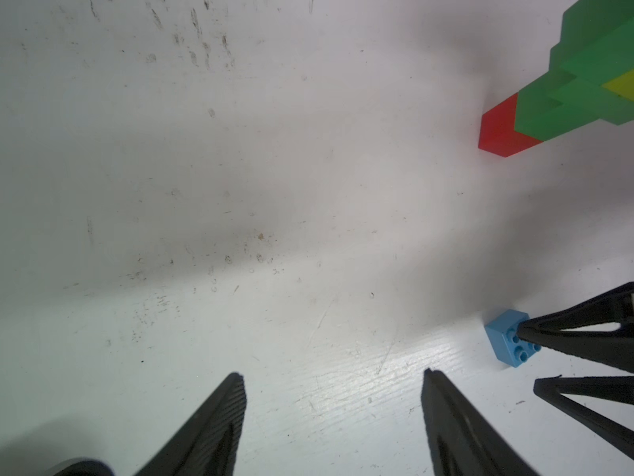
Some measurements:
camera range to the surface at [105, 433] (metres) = 0.184
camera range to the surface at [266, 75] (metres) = 0.209
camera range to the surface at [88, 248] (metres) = 0.187
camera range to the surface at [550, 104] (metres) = 0.171
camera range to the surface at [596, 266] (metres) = 0.251
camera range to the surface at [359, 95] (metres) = 0.220
